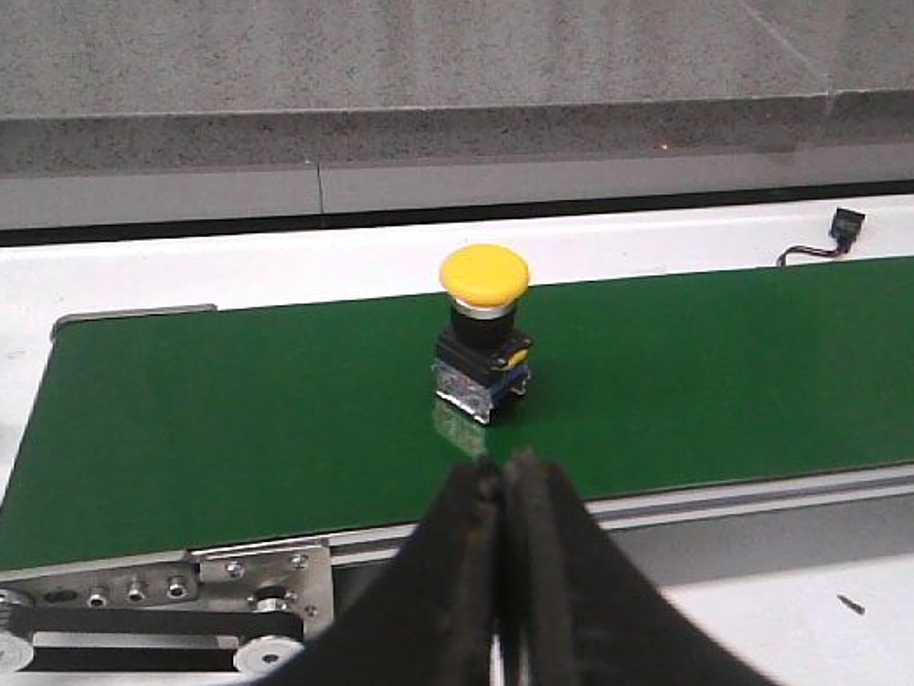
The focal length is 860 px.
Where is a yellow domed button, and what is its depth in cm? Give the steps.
Position in the image: (486, 276)
Opposite edges: (441, 275), (528, 275)
Apparent span = 528 - 441 = 87 px
Actual span: about 3.5 cm
Distance = focal length * actual span / apparent span = 860 * 3.5 / 87 = 34.6 cm
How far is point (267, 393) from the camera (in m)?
0.402
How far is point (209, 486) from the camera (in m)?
0.359
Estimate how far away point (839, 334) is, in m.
0.454
